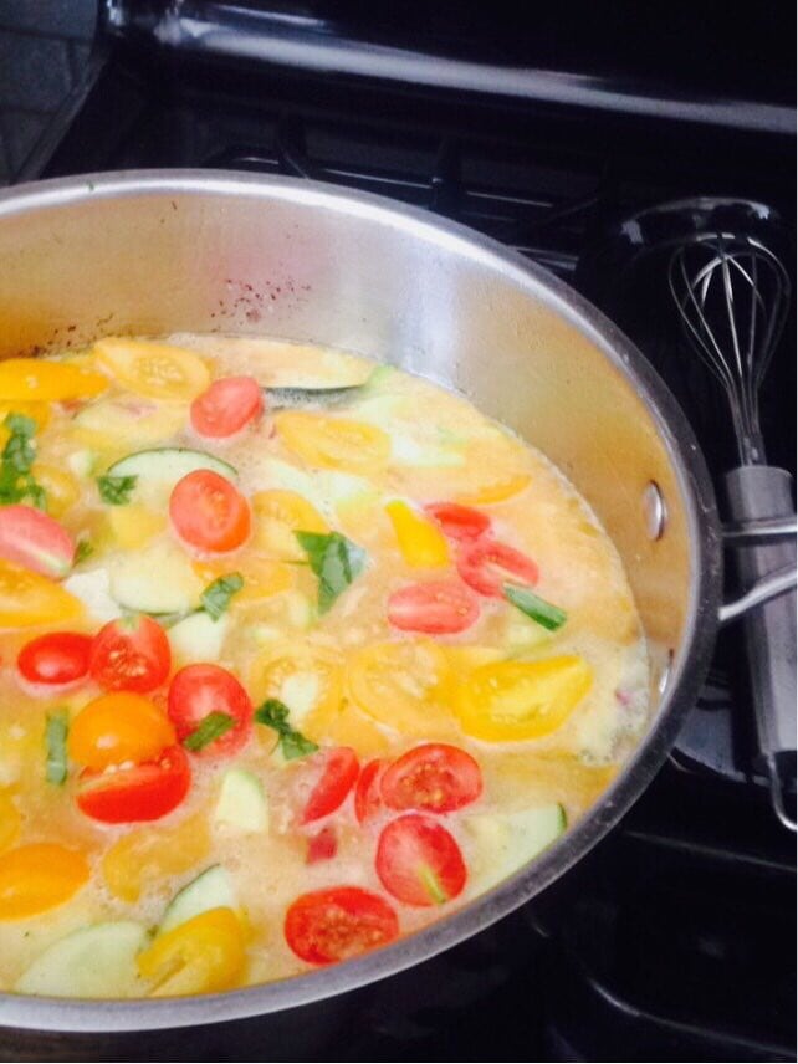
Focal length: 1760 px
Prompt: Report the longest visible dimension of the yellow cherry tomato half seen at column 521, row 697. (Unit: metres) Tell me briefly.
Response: My estimate is 0.04 m.

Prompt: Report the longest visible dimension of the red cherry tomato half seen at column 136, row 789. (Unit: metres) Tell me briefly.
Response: My estimate is 0.03 m.

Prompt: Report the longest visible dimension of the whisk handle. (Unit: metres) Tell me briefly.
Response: My estimate is 0.08 m.

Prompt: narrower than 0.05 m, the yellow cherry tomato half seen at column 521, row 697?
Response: Yes.

